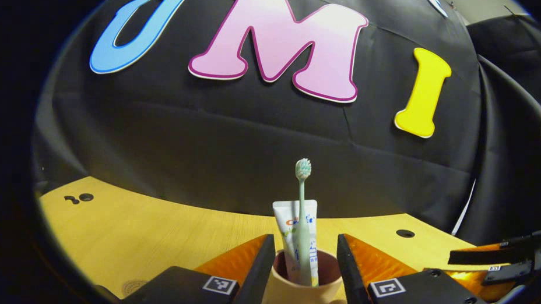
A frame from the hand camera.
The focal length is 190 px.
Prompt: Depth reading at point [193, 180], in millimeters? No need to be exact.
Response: 395

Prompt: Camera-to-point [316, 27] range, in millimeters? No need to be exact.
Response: 316

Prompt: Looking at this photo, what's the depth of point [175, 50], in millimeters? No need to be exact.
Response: 300

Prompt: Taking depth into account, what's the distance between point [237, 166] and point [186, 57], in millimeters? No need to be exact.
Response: 285

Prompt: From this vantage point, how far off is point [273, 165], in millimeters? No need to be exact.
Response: 397

